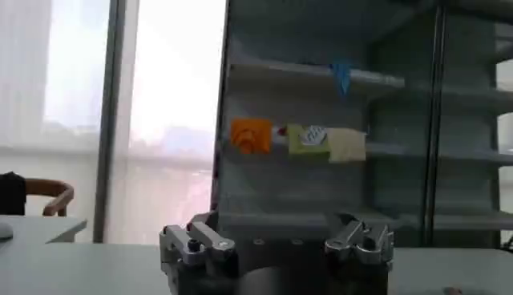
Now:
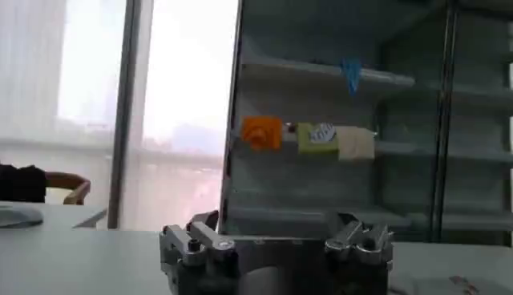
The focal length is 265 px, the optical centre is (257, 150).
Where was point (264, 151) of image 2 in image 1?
[255, 154]
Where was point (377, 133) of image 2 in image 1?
[367, 134]
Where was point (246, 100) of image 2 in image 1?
[235, 101]
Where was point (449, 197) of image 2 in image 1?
[439, 198]
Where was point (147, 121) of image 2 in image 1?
[133, 124]
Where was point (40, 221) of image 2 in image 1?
[10, 237]
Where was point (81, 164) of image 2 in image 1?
[64, 170]
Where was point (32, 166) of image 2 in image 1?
[11, 173]
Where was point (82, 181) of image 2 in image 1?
[65, 188]
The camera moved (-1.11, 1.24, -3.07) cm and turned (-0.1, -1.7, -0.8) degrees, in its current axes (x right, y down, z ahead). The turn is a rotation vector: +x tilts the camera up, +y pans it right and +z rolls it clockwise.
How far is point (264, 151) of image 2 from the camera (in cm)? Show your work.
Same point in image 1: (255, 154)
Lens distortion: small
Corrected for the turn = (255, 154) rotated by (0.1, 1.7, 0.8) degrees = (263, 154)
Shift in y = 154 - 151 = 3 px, too small to triangulate
Depth ~ 157.0 cm
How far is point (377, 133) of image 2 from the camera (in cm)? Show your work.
Same point in image 1: (367, 134)
Lens distortion: small
Corrected for the turn = (367, 134) rotated by (0.1, 1.7, 0.8) degrees = (377, 135)
Shift in y = 135 - 133 = 2 px, too small to triangulate
Depth ~ 165.3 cm
